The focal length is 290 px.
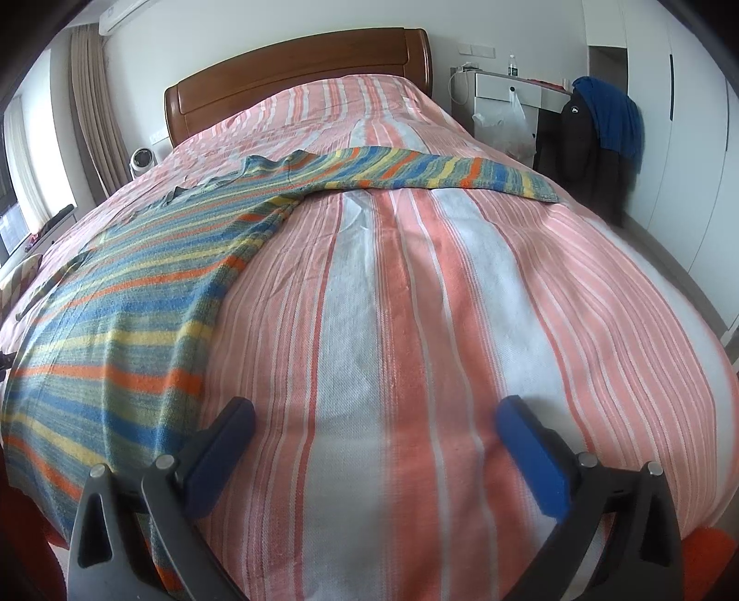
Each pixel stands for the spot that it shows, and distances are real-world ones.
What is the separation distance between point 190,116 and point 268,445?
2.238 m

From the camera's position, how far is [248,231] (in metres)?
0.200

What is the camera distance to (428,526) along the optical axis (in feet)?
0.212

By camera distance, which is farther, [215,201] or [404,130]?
[404,130]

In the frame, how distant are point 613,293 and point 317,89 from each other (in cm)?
160.5

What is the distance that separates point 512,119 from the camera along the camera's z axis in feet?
3.568

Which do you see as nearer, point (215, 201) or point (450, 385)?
point (450, 385)

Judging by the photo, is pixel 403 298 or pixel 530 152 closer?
pixel 403 298

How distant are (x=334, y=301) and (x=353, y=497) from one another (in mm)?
88

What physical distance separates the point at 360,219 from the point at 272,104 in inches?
61.01

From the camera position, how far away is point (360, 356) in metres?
0.109

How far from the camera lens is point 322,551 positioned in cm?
6.2

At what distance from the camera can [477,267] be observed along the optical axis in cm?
14.2

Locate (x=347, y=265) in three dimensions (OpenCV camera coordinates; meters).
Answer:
(-0.014, -0.030, 0.156)

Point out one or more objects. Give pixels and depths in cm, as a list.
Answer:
- sweater (139, 287): 16.0 cm

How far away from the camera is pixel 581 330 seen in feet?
0.324

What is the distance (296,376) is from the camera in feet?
0.347

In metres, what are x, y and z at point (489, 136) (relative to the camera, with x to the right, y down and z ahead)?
(0.603, -0.938, 1.159)
